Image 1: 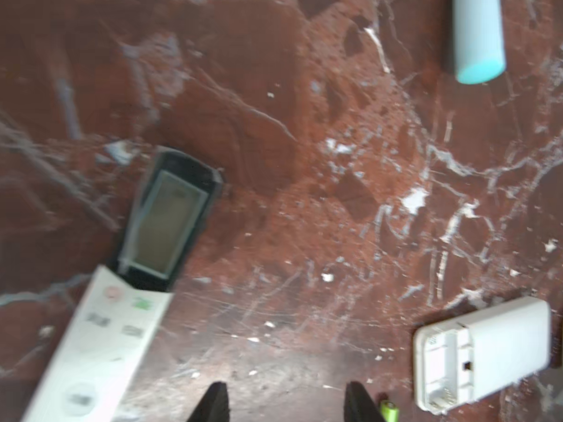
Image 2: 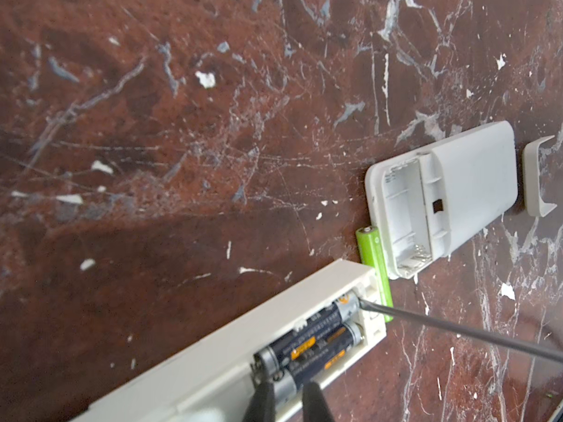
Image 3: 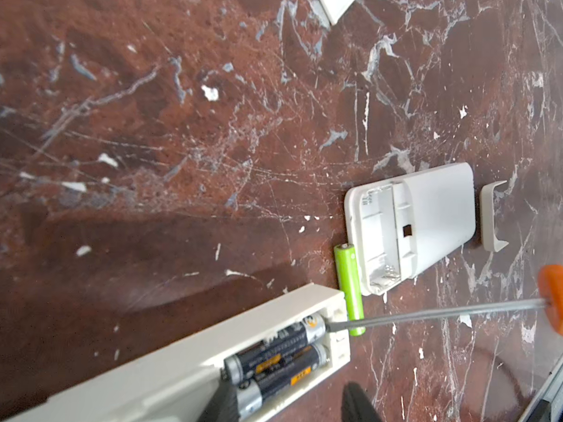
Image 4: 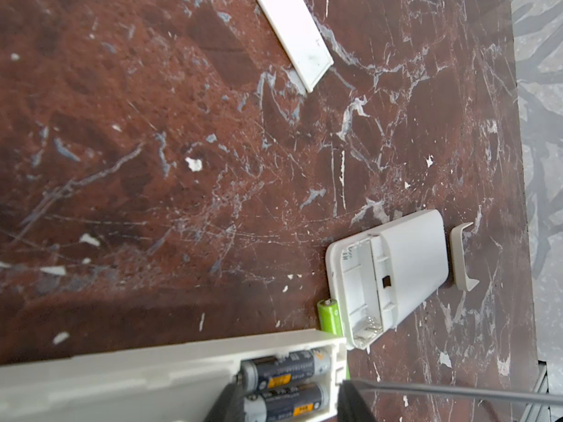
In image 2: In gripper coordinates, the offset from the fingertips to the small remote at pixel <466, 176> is 97 mm right, 34 mm up and 96 mm forward.
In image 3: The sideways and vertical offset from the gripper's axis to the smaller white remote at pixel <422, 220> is 78 mm right and 9 mm up.
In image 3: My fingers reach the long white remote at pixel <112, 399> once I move 45 mm left, 12 mm up and 6 mm back.
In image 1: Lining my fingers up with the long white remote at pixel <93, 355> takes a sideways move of 73 mm left.
